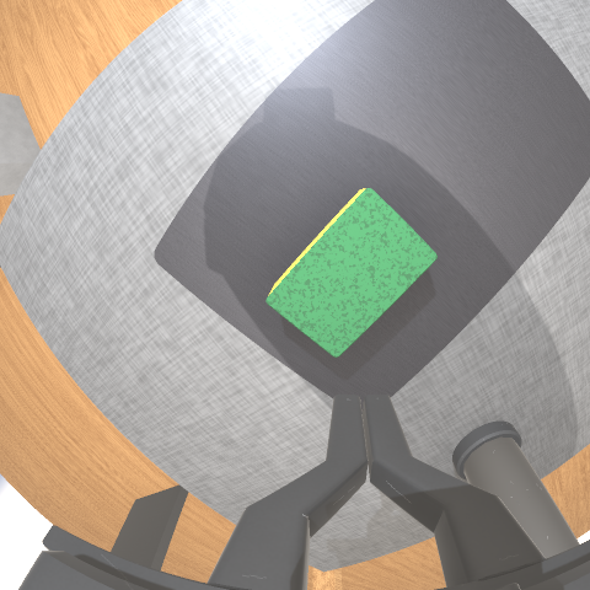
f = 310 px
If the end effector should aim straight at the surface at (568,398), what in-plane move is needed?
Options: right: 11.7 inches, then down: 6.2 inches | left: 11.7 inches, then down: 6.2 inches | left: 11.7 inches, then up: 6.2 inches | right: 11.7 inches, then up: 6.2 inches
right: 11.7 inches, then down: 6.2 inches
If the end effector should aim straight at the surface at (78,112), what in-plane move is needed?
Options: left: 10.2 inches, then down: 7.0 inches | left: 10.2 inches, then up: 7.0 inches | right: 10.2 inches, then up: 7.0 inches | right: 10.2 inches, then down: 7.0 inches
left: 10.2 inches, then up: 7.0 inches
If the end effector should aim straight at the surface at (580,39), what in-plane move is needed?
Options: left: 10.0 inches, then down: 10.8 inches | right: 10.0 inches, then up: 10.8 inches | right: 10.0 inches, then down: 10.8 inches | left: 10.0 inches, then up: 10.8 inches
right: 10.0 inches, then up: 10.8 inches
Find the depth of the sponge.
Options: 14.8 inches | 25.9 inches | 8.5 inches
8.5 inches
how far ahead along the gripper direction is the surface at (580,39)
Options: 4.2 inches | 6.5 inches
6.5 inches
